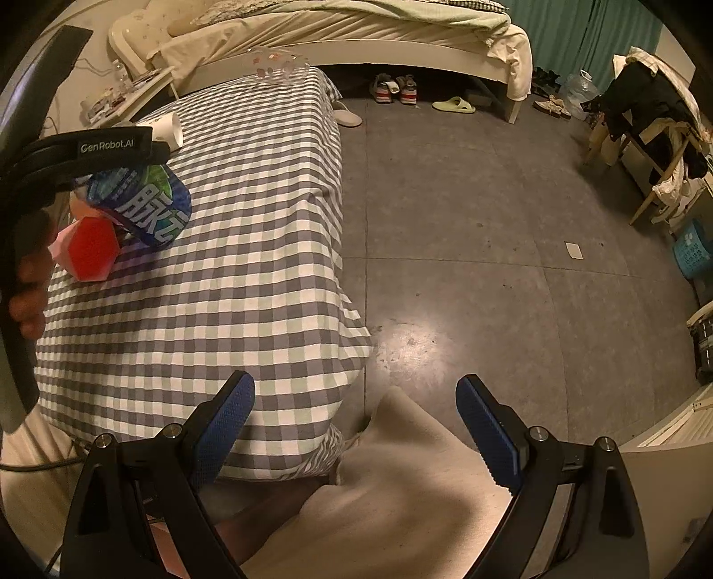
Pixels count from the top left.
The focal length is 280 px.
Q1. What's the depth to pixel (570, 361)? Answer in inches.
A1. 25.4

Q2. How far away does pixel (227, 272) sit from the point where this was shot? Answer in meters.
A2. 0.188

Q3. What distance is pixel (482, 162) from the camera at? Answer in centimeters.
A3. 97.8

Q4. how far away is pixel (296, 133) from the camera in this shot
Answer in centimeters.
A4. 25.5

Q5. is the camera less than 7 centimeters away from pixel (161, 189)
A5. no

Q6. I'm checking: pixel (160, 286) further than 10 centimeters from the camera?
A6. yes

